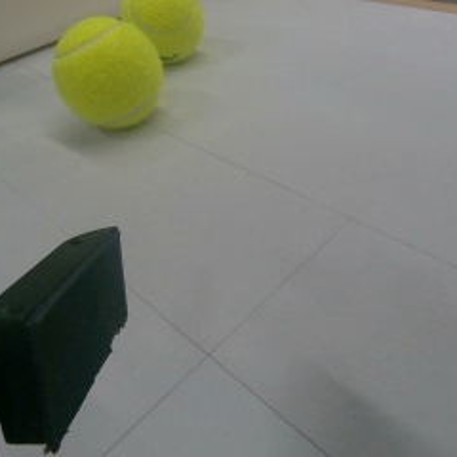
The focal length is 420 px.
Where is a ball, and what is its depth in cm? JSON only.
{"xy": [107, 63], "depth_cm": 23.6}
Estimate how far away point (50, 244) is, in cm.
20.1
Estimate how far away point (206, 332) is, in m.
0.16
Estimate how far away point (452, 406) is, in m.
0.13
